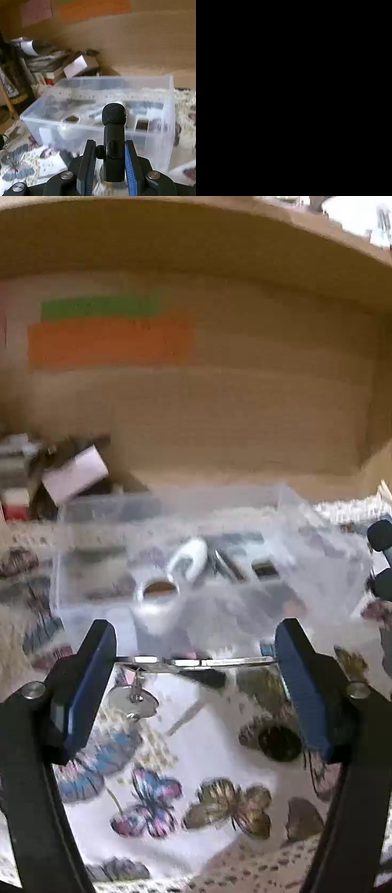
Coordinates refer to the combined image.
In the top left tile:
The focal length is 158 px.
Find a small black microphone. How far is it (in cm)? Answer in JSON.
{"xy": [114, 139], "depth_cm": 11.3}
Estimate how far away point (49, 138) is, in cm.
26.0
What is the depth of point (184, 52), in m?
0.34
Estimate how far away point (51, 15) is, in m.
0.40
